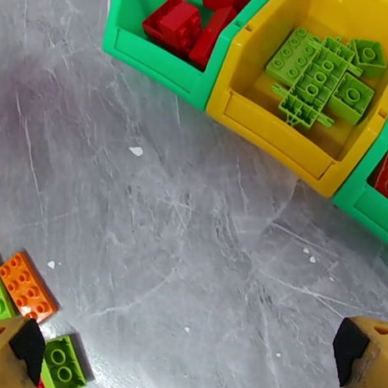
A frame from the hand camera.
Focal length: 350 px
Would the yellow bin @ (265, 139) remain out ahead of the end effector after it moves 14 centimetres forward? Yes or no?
Yes.
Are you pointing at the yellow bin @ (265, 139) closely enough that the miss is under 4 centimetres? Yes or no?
No.
